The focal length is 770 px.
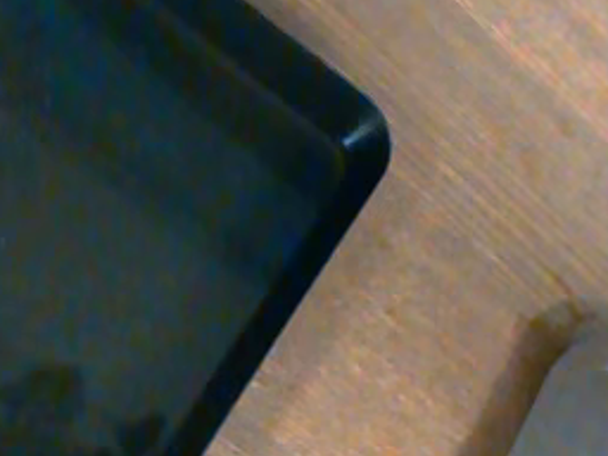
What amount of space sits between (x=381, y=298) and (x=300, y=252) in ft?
0.148

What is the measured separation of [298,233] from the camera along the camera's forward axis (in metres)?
0.347

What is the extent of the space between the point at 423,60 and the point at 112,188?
0.552ft

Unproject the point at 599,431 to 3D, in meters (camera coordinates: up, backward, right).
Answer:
(-0.103, -0.378, 0.150)

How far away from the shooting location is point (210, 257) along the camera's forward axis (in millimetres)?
333

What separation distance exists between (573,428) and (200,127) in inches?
9.15

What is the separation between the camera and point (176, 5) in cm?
34.0

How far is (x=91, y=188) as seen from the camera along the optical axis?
1.063ft

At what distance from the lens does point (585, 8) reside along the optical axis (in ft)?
1.421

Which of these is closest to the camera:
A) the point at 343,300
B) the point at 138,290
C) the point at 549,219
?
the point at 138,290

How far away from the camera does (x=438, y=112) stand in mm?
388

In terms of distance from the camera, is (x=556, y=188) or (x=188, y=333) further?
(x=556, y=188)

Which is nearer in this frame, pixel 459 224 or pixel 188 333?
pixel 188 333

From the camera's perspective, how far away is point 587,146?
16.29 inches

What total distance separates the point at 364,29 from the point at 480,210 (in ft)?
0.349

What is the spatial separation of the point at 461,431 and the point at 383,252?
92 mm

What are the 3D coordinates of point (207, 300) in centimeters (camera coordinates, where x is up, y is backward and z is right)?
(-3.1, -32.9, -4.0)

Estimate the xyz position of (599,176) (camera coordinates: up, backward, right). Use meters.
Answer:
(0.028, -0.412, 0.161)

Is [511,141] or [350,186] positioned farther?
[511,141]

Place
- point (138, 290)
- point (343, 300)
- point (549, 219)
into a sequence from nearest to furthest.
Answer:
1. point (138, 290)
2. point (343, 300)
3. point (549, 219)

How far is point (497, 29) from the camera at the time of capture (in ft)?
1.346

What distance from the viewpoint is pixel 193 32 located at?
1.139ft

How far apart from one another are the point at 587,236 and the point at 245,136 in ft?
0.622
